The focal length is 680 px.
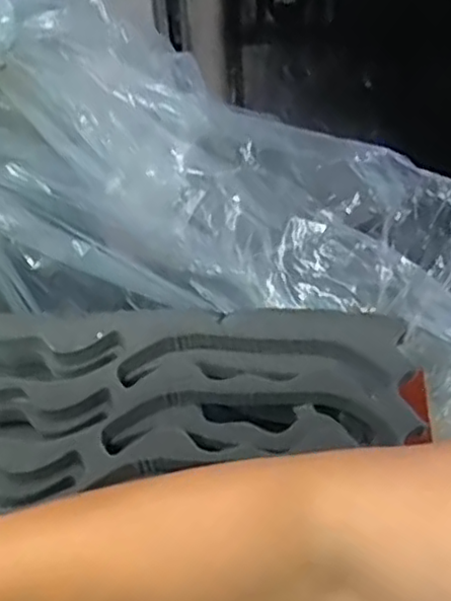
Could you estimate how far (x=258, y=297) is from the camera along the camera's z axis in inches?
27.49

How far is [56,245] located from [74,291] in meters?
0.048

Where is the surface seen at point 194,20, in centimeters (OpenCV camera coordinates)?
(-6.8, -59.8, 160.0)

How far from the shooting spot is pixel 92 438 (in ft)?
1.617

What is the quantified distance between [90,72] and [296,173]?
0.697ft

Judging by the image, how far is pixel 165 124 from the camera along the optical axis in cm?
69.1

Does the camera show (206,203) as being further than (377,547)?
Yes

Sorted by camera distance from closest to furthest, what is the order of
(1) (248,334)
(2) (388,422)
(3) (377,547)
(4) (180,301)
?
(3) (377,547) → (2) (388,422) → (1) (248,334) → (4) (180,301)

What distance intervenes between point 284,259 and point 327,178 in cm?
8.9

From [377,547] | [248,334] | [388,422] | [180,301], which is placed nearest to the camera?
[377,547]

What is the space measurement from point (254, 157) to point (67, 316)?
0.772 feet

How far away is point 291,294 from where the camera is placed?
67.5cm

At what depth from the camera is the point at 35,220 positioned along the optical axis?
595 mm

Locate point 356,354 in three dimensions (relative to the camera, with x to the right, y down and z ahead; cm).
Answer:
(10.5, 4.4, 54.5)

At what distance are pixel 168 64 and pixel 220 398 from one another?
368mm

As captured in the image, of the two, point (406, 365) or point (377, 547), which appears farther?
point (406, 365)

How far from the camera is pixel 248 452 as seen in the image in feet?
1.575

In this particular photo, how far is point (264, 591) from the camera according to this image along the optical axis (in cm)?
29.0

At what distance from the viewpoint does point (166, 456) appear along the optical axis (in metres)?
0.480

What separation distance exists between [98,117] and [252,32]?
1.116 meters

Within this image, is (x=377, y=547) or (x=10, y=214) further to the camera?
(x=10, y=214)

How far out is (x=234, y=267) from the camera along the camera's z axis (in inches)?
27.62

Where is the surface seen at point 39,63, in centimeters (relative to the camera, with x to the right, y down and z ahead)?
(-16.5, -20.6, 64.6)
